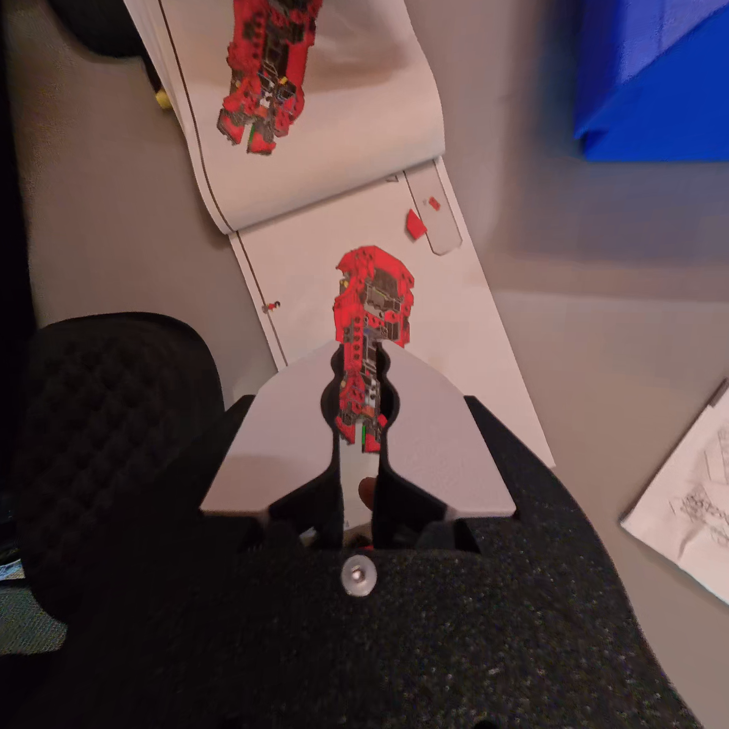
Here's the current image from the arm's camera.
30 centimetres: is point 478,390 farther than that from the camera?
no

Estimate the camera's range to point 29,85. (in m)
around 0.187 metres

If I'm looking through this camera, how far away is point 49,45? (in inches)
around 7.3 inches

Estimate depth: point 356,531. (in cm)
around 17.7 centimetres

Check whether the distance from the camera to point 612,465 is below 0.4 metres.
yes

